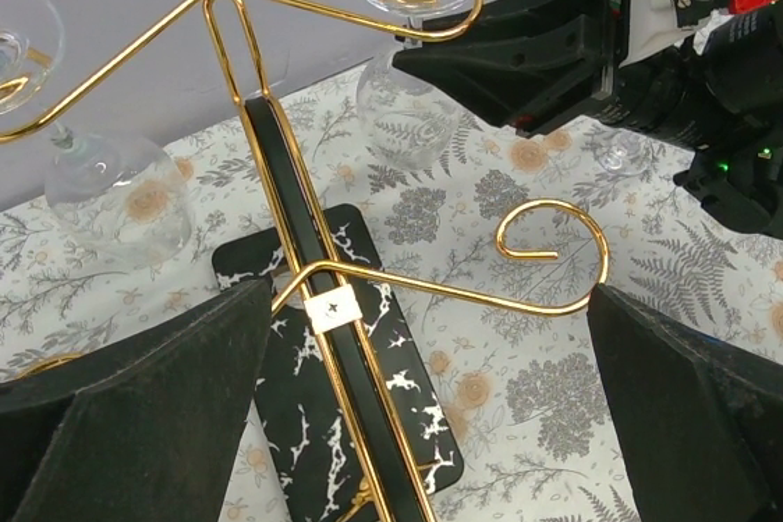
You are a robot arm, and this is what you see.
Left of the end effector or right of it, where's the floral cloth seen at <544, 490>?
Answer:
Pretty sure it's right.
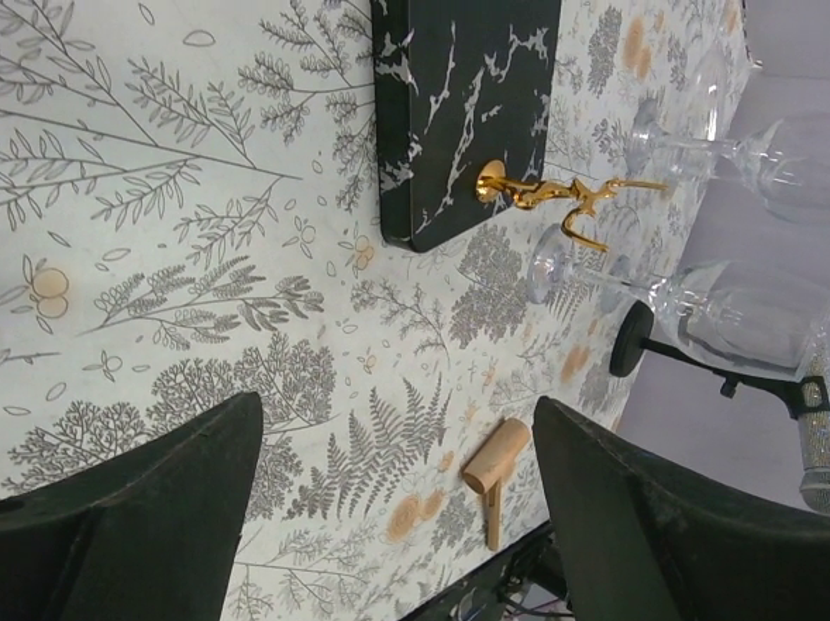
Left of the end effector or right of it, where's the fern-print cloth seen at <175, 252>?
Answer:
Pretty sure it's left.
